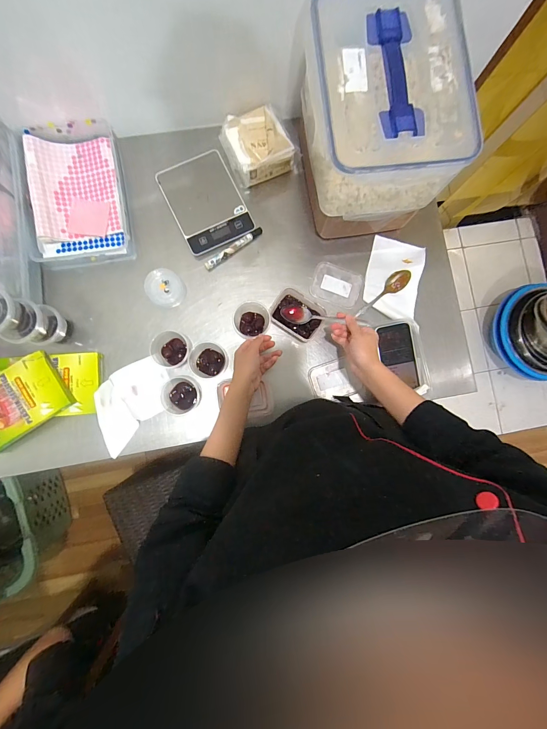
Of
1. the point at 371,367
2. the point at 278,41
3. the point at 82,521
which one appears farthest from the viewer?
the point at 82,521

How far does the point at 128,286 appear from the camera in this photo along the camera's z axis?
66.5 centimetres

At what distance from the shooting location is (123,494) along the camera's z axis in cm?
91.0

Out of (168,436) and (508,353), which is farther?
(508,353)

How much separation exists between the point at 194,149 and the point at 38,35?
0.304m

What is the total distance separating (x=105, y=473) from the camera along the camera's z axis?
1.359m

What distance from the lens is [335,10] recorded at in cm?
45.2

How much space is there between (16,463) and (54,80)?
74.3cm

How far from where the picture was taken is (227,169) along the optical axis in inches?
26.98

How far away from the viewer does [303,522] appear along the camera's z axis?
417 mm

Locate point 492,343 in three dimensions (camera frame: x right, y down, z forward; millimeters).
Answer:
(1065, -102, 1540)

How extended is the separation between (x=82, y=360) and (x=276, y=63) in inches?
27.78

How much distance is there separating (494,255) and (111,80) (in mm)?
1660

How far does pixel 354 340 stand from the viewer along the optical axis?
0.556 meters

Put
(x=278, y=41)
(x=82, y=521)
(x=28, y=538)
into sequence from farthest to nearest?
1. (x=82, y=521)
2. (x=28, y=538)
3. (x=278, y=41)

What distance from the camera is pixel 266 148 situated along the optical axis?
0.643 m

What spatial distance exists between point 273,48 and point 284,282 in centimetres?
43.6

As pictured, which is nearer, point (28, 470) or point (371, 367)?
point (371, 367)

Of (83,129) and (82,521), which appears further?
(82,521)

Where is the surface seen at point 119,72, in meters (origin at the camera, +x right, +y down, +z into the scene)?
(-0.296, -0.561, 0.609)

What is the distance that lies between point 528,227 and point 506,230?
0.440ft

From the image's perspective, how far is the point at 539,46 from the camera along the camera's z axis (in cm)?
71.0

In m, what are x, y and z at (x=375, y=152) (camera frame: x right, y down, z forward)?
(0.165, -0.345, 0.516)
